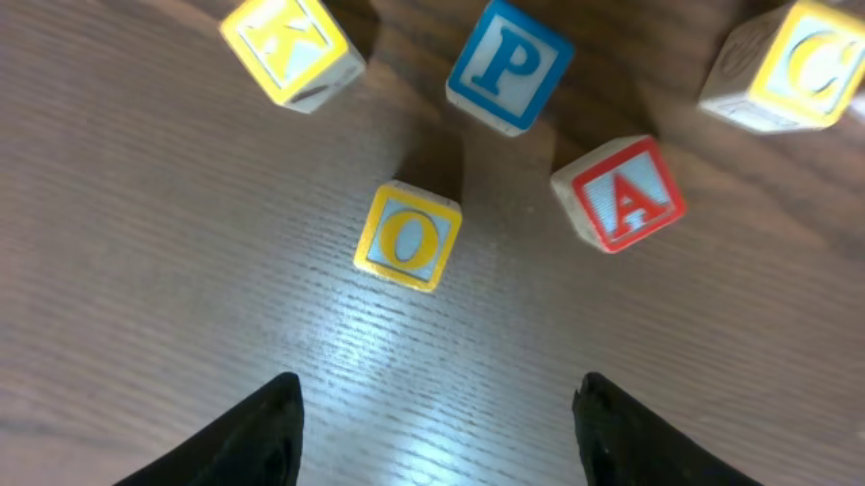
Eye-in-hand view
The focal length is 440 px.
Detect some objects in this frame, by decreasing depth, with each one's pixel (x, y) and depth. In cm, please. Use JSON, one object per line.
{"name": "yellow letter block", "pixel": [408, 235], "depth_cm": 14.7}
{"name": "red letter block", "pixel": [618, 195], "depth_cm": 14.2}
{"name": "yellow letter block", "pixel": [298, 53], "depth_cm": 13.6}
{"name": "blue letter block", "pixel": [510, 66], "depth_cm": 13.5}
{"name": "yellow letter block", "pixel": [795, 66], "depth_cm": 13.3}

